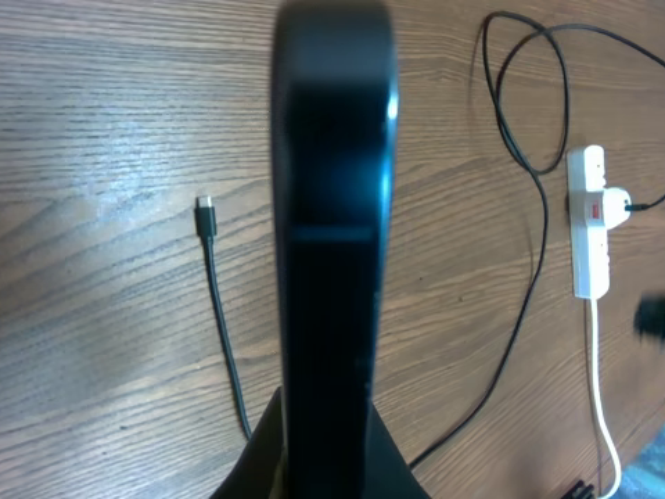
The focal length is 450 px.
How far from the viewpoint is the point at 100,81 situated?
0.268 metres

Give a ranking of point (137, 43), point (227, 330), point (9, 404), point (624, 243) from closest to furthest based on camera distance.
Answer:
point (9, 404), point (137, 43), point (227, 330), point (624, 243)

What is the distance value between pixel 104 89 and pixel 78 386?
0.588ft

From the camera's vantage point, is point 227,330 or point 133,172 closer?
point 133,172

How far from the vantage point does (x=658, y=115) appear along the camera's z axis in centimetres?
78.1

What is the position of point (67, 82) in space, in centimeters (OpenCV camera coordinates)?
(-15.3, -9.6, 25.8)

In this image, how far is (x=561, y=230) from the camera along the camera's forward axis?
598 millimetres

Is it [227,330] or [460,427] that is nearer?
[227,330]

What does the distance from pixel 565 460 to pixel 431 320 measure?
1.248 feet

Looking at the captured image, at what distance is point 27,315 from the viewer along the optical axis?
0.827 feet

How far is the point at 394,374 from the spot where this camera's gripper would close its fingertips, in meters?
0.347

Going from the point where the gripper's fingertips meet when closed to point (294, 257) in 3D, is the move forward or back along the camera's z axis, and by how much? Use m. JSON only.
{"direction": "back", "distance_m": 0.048}

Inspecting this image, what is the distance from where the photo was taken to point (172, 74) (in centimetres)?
29.3

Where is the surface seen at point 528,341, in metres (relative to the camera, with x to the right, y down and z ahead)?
(0.246, 0.116, 0.563)

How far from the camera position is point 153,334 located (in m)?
0.294

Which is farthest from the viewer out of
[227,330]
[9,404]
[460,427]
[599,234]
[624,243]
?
[624,243]

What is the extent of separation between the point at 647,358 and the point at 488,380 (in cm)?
48.2

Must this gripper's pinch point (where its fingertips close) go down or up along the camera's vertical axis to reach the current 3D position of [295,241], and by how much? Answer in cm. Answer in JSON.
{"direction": "up", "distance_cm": 3.5}

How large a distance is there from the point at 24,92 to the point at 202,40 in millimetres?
114

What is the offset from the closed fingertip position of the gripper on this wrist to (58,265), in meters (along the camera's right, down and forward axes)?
(-0.158, -0.025, 0.165)

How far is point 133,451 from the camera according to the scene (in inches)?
11.40

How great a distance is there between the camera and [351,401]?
0.185ft

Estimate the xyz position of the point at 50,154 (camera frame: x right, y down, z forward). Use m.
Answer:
(-0.161, -0.054, 0.255)

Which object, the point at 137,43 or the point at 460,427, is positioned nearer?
the point at 137,43

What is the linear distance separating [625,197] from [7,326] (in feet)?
2.150

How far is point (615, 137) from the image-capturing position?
68.1 centimetres

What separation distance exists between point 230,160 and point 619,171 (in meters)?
0.646
